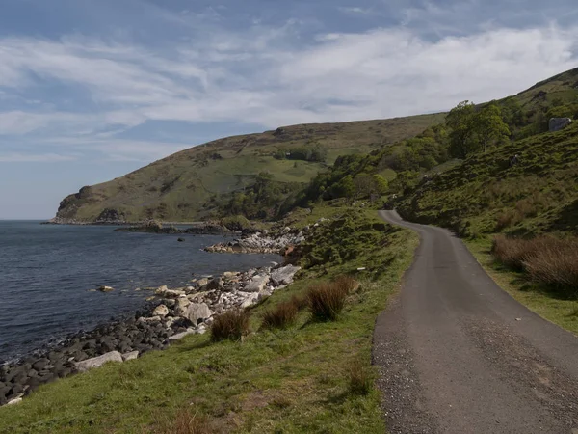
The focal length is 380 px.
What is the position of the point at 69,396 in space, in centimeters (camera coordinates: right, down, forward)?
(-630, 517, 1089)

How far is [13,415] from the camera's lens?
10.3 meters

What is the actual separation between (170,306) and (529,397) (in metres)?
25.7

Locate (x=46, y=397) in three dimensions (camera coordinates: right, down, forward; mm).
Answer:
(-7278, 5426, 11375)

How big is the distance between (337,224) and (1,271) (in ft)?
143

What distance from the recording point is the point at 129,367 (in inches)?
496

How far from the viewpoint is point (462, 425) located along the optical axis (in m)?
5.91

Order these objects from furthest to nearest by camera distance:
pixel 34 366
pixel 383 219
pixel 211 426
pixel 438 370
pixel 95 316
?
pixel 383 219, pixel 95 316, pixel 34 366, pixel 438 370, pixel 211 426

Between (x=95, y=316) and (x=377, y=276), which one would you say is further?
(x=95, y=316)

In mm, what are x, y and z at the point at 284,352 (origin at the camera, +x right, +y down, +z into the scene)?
(-121, 3764, 10531)

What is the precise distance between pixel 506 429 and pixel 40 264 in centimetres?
6167

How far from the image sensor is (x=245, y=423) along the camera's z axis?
671cm

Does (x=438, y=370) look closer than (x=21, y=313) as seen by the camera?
Yes

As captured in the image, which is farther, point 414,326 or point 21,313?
point 21,313

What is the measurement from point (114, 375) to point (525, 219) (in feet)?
95.3

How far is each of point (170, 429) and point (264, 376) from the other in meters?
3.30

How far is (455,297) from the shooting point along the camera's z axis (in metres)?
14.0

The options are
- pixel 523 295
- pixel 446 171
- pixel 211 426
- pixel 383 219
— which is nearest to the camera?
pixel 211 426

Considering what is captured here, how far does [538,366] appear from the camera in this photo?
7.91 meters

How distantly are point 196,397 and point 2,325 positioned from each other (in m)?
24.0

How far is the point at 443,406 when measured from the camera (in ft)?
21.3

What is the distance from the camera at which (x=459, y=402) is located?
21.7ft

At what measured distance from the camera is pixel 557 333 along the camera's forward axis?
985cm
